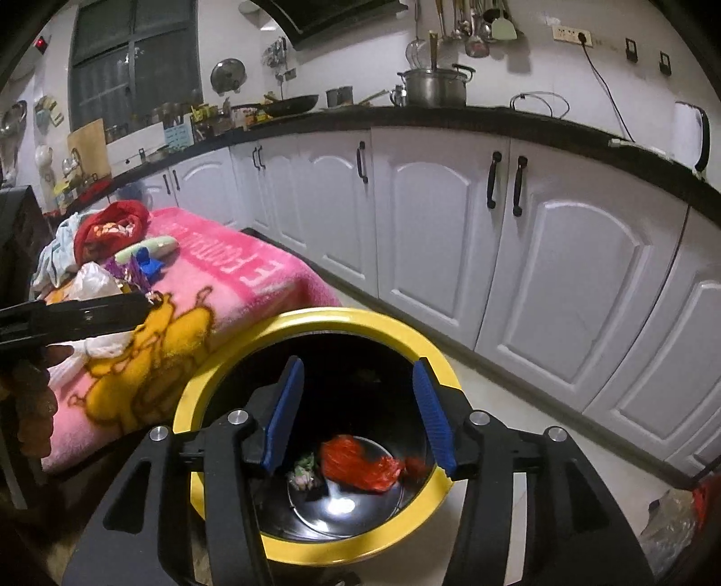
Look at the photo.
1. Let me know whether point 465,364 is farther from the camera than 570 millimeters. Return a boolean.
true
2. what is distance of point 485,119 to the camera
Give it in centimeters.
41.7 centimeters or so.
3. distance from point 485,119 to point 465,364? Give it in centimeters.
approx 69.8 centimeters
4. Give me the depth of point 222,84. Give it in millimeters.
It's about 1517 millimeters away.
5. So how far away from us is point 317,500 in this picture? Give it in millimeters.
Its depth is about 324 millimeters.
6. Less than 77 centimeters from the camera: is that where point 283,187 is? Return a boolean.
false
